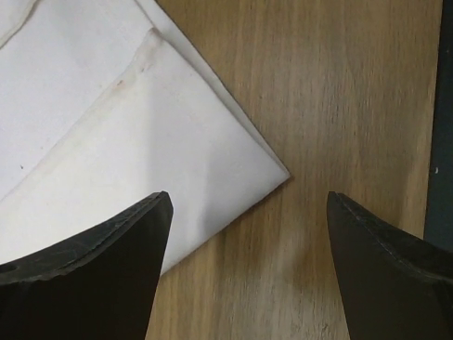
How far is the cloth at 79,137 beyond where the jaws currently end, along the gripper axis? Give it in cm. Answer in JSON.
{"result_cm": 6.1}
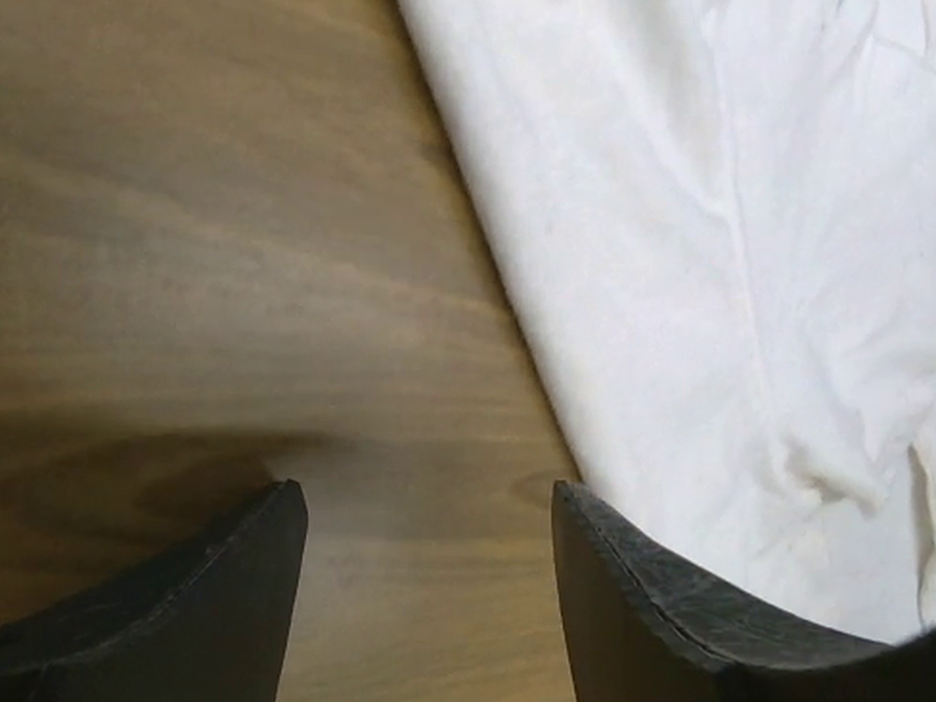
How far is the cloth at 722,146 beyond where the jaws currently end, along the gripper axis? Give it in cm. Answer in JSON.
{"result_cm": 11.0}
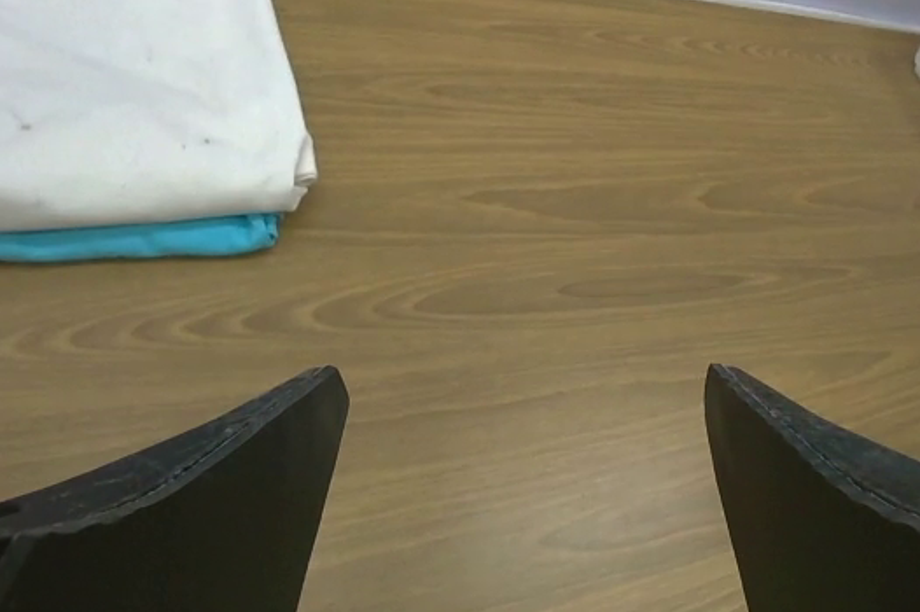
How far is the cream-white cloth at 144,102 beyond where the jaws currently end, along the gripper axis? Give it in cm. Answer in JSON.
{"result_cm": 22.1}
